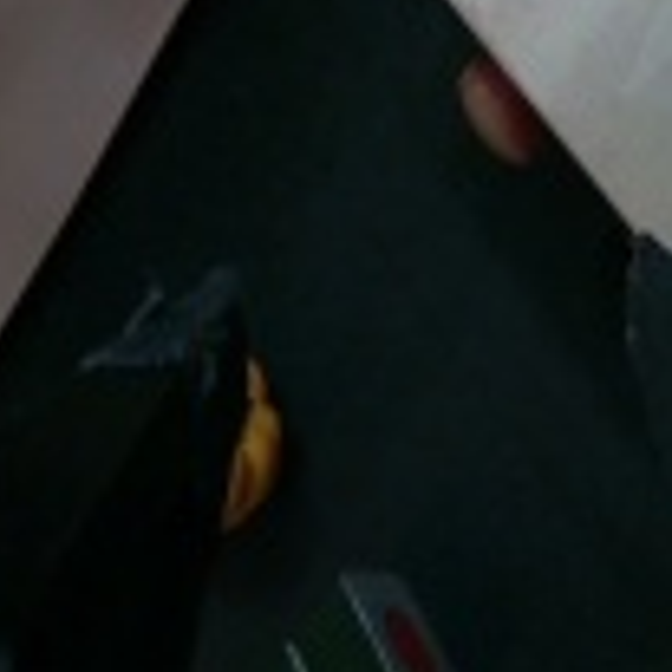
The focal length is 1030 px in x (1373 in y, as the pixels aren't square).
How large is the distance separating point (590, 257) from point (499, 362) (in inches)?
1.36

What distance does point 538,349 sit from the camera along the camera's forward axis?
0.29 meters

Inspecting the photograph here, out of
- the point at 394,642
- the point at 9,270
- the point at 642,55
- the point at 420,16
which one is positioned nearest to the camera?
the point at 642,55

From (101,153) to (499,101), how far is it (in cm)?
18.7

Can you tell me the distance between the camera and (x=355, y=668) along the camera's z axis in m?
0.27

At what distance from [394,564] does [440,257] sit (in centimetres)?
6.9

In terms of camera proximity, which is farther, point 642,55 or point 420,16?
point 420,16

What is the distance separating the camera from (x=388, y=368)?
1.028 feet

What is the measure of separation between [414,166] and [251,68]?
0.234ft

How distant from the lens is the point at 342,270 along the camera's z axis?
325mm

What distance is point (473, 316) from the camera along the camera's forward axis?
0.988ft

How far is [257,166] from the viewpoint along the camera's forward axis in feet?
1.14

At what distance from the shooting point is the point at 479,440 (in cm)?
29.6

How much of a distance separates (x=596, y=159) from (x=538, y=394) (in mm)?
117

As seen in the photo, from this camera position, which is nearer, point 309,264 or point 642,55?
point 642,55

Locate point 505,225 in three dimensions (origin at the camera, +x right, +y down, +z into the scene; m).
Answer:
(0.050, -0.025, 0.299)

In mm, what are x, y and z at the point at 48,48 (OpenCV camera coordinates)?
(-113, -85, 401)

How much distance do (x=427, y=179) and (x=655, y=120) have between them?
0.14m

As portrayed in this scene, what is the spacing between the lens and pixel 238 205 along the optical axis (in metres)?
0.35

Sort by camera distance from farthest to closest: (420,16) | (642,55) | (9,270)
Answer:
1. (9,270)
2. (420,16)
3. (642,55)

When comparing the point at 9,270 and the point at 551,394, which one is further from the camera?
the point at 9,270

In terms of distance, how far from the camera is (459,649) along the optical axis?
0.29m

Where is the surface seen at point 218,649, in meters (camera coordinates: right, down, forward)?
(-0.037, 0.073, 0.334)
